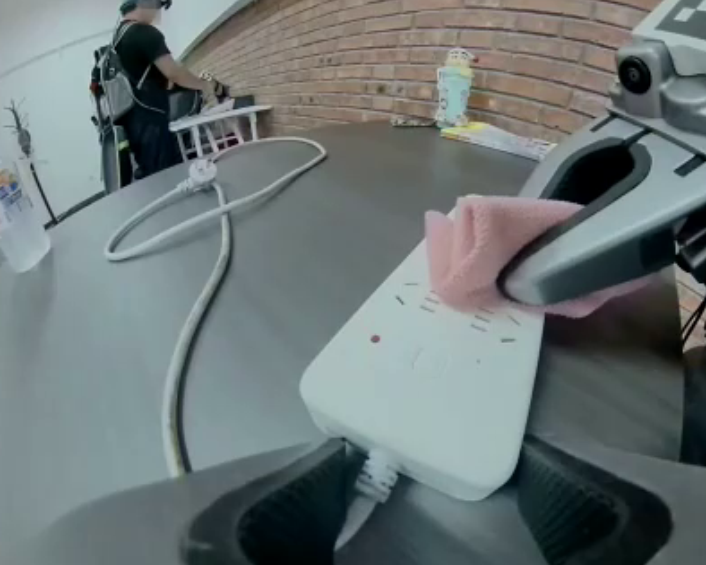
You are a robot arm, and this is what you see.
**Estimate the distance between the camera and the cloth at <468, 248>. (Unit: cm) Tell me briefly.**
Estimated at 9.9 cm.

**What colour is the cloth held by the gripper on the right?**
The cloth is pink.

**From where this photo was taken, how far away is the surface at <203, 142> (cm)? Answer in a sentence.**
That's 166.7 cm.

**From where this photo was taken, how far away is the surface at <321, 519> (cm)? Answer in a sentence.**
Its depth is about 6.7 cm.

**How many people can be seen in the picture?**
Just one

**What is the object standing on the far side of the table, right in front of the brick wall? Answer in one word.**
Bottle

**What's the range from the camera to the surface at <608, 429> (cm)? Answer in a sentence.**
It's roughly 8.1 cm from the lens.

